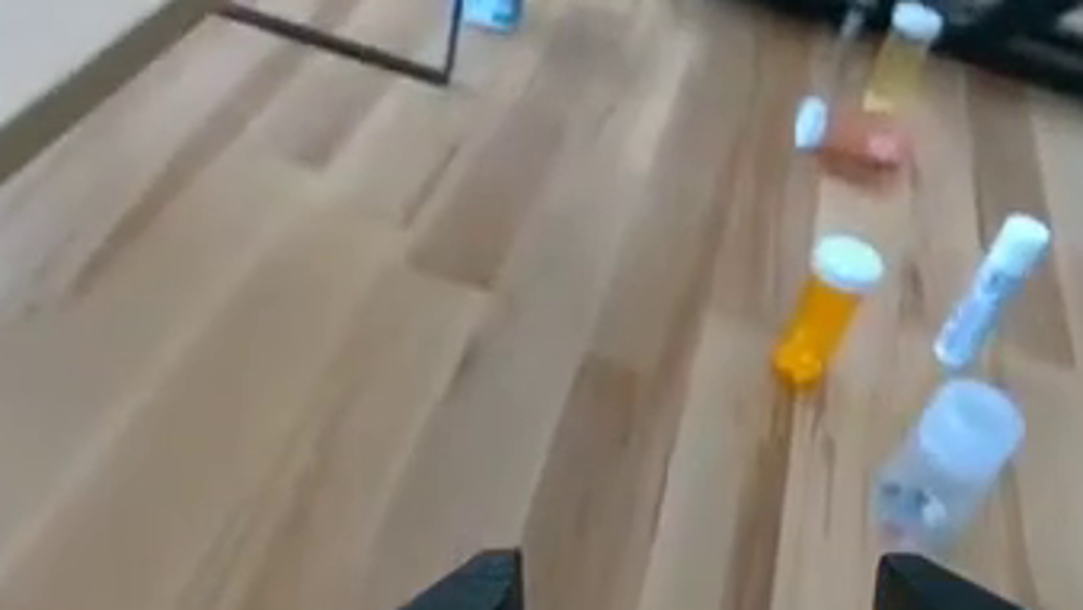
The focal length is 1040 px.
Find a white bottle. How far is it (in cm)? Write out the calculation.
Pixel: (1017, 250)
Endpoints: (946, 369), (1036, 218)
Span in pixels = √((1036 - 946)² + (369 - 218)²) = 176 px
Real span ≈ 7.7 cm
Depth = focal length · real span / span in pixels = 1040 · 7.7 / 176 = 45.5 cm
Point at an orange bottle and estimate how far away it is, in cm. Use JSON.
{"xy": [848, 266], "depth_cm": 39.0}
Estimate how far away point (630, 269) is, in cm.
45.8
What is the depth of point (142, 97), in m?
0.462
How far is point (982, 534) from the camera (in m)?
0.395
